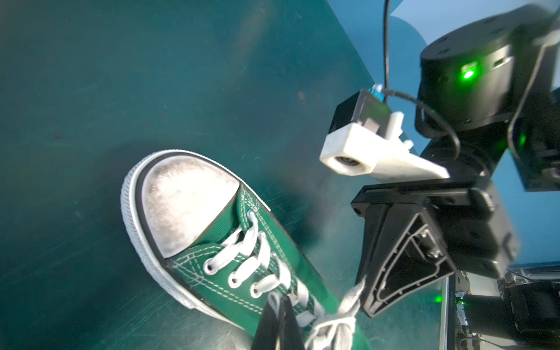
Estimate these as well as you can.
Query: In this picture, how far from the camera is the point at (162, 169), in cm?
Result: about 11.7 cm
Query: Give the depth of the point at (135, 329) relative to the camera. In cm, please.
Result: about 12.1 cm
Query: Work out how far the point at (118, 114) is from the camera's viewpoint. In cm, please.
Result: about 14.6 cm
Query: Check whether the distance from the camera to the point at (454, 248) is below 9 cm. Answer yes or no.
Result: no
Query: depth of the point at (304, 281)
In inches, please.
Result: about 5.9 in
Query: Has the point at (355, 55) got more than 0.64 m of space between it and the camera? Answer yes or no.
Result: no
